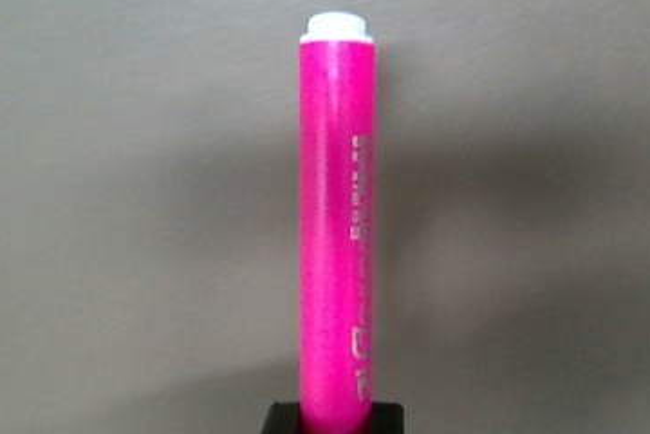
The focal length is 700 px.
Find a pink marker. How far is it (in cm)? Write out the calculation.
Pixel: (338, 51)
Opposite edges: (302, 248), (371, 248)
Size in pixels = 371 − 302 = 69 px
True size ≈ 1.3 cm
Depth = focal length × true size ÷ size in pixels = 700 × 1.3 ÷ 69 = 13.2 cm
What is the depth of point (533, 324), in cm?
19.3
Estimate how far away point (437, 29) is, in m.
0.18
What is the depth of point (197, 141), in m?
0.18
